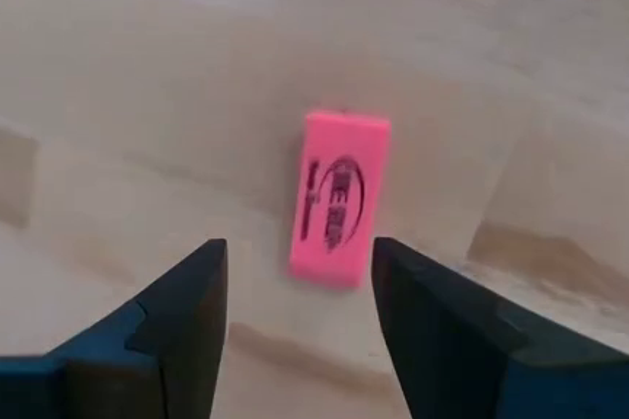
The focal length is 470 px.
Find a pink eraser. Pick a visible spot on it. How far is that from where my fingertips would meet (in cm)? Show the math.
Where the fingertips would meet: at (307, 257), depth ≈ 10.9 cm
Pink eraser: at (347, 138), depth ≈ 12.3 cm
Forward = object depth − fingertip depth = 12.3 − 10.9 = 1.4 cm
Right of the fingertips ≈ 1.2 cm
Down from the fingertips ≈ -2.9 cm
Distance = √(forward² + right² + down²) = √(1.4² + 1.2² + (-2.9)²) = 3.4 cm
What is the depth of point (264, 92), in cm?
12.5
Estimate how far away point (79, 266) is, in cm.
15.2
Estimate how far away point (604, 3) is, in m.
0.106
